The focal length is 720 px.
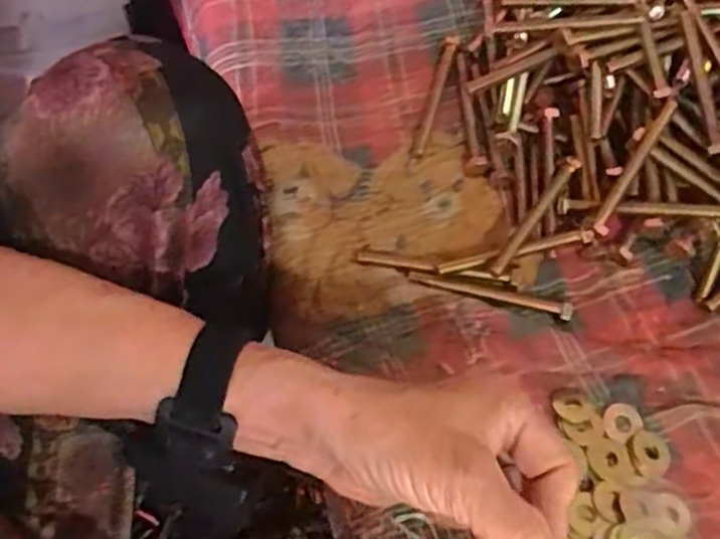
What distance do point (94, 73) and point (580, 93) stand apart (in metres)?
0.33

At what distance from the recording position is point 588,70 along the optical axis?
499 millimetres

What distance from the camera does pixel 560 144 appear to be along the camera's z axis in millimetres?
510

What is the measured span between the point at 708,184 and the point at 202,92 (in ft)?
1.07

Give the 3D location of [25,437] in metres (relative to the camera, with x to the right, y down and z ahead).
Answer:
(-0.180, 0.091, 0.387)

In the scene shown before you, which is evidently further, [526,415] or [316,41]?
[316,41]

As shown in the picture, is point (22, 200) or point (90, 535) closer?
point (22, 200)

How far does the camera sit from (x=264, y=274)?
18.40 inches

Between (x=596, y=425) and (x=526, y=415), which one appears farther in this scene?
(x=596, y=425)

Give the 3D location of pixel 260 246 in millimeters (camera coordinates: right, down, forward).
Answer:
(-63, -14, 459)

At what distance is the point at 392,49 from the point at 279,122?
0.377 ft

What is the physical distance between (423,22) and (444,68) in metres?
0.05

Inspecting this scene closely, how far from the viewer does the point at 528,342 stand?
441mm

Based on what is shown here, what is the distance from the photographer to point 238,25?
1.782 feet

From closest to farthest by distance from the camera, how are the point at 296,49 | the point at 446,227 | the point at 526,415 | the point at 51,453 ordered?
1. the point at 526,415
2. the point at 51,453
3. the point at 446,227
4. the point at 296,49

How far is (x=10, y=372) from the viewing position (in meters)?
0.31

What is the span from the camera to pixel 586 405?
441 millimetres

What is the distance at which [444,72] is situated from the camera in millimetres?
547

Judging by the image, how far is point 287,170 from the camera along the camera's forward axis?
0.49m

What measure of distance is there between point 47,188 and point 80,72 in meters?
0.06

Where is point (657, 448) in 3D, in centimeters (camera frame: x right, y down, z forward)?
(17.6, 10.6, 42.7)

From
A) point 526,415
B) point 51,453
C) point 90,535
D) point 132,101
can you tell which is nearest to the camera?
point 526,415

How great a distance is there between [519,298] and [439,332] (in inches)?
2.25
